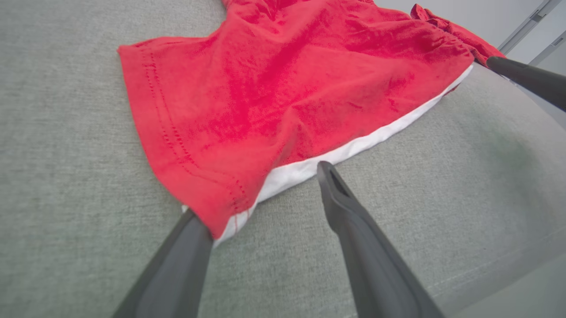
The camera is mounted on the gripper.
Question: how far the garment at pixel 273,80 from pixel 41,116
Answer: approx. 136 millimeters

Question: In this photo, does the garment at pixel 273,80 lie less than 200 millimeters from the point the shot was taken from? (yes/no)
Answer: yes

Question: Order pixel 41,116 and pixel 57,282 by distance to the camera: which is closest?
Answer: pixel 57,282

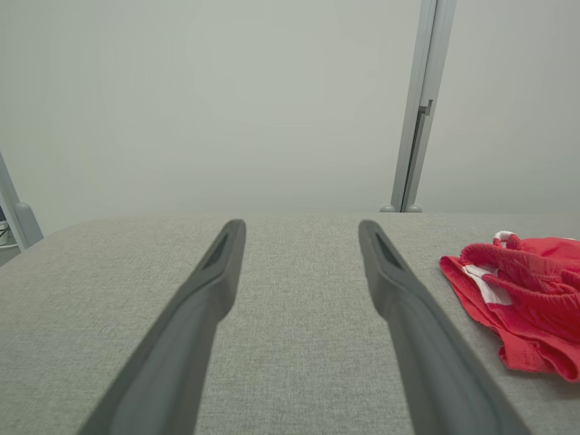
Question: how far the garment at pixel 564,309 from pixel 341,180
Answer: approx. 564 millimeters

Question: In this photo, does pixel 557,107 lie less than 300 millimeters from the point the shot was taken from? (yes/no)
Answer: no

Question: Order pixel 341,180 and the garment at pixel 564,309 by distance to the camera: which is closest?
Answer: the garment at pixel 564,309

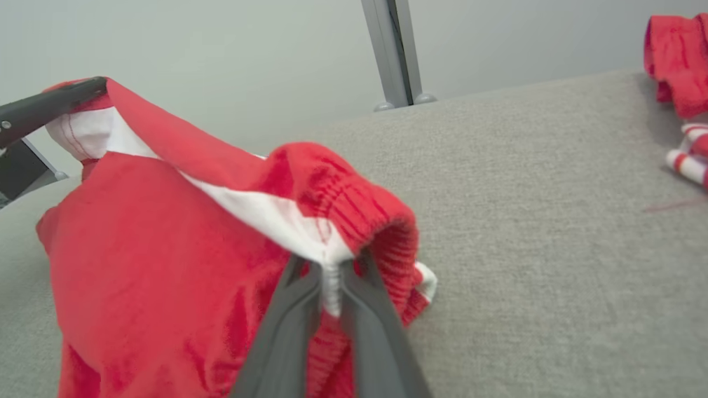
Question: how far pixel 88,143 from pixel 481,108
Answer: approx. 301 millimeters

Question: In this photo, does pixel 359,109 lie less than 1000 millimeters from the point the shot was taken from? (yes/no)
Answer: yes

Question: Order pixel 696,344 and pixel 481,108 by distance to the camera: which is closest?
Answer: pixel 696,344

